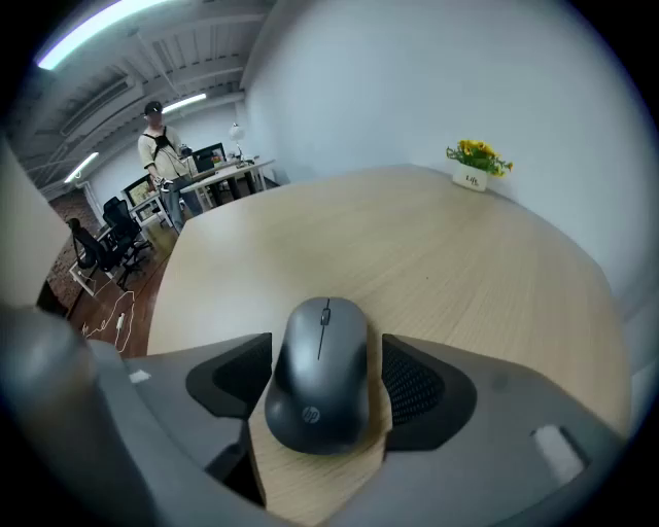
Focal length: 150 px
[request] Give the 3D distance separating the dark grey computer mouse @ (319,376) and the light wooden table @ (434,247). Reply in plain English.
[reply] The segment joining the dark grey computer mouse @ (319,376) and the light wooden table @ (434,247) has a length of 206 millimetres.
[request] camera to the spot at pixel (194,205) distance pls
Reply in plain English.
[reply] The distance between the camera and the spot at pixel (194,205) comes out to 1528 millimetres.
[request] Quick one: depth of the dark grey computer mouse @ (319,376)? Reply in plain English.
[reply] The picture puts the dark grey computer mouse @ (319,376) at a depth of 72 millimetres.
